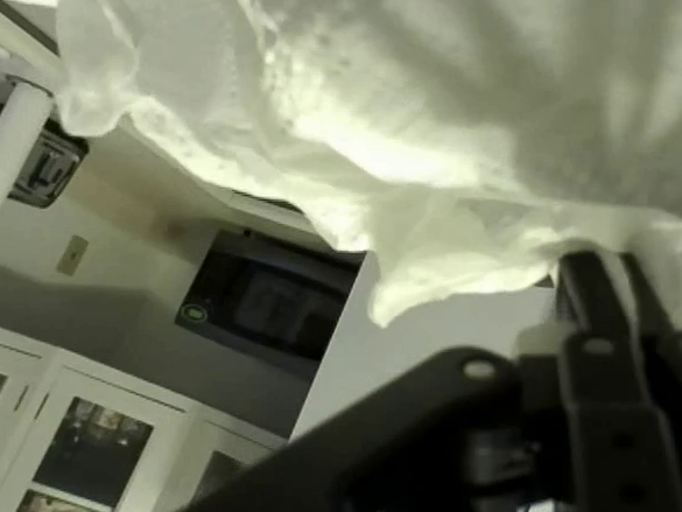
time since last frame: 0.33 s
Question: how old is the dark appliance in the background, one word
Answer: Unknown

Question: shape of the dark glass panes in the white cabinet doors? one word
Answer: Rectangular

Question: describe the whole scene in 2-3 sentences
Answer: A tilted indoor view with a black gripper at the lower right and a crumpled, whitish translucent material filling the top of the frame. Behind it are a dark microwave-like appliance, a plain pale panel and a wall with a small plate on it. White cabinets with dark glass panes run along the lower left.

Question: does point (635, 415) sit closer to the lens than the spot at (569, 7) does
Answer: yes

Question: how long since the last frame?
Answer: It's been 0.33 s since the last frame.

